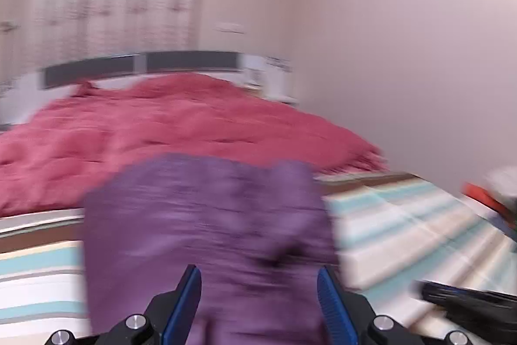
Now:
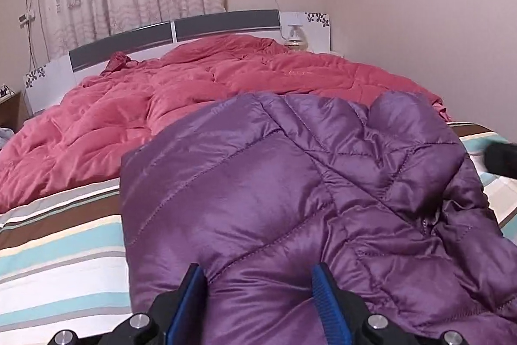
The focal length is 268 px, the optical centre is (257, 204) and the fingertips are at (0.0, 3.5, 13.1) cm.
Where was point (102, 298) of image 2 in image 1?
[62, 304]
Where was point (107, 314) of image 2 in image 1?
[70, 322]
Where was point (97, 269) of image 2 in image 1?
[59, 282]
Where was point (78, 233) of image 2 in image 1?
[43, 252]
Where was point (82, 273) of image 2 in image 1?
[47, 285]
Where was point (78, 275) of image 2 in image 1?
[43, 287]
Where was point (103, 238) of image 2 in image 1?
[66, 258]
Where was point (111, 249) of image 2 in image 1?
[72, 268]
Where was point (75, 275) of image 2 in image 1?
[40, 286]
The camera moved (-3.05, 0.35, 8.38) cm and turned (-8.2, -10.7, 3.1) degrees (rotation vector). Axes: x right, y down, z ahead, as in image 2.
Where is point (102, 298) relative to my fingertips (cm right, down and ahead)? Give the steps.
In image 1: (62, 304)
Lens distortion: too large to triangulate
Depth: about 20.8 cm
Right of the camera: about -14.4 cm
Down from the camera: about 8.8 cm
Offset = (right, down, depth) - fingertips = (-14.4, 8.8, 20.8) - (0.0, 3.5, 13.1) = (-14.4, 5.3, 7.7) cm
Would the fingertips close on that exact spot? no
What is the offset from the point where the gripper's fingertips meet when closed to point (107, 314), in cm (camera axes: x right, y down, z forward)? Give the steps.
In image 1: (70, 322)
Lens distortion: too large to triangulate
Depth: about 19.4 cm
Right of the camera: about -13.2 cm
Down from the camera: about 9.7 cm
Offset = (right, down, depth) - fingertips = (-13.2, 9.7, 19.4) - (0.0, 3.5, 13.1) = (-13.2, 6.2, 6.3) cm
Would the fingertips close on that exact spot? no
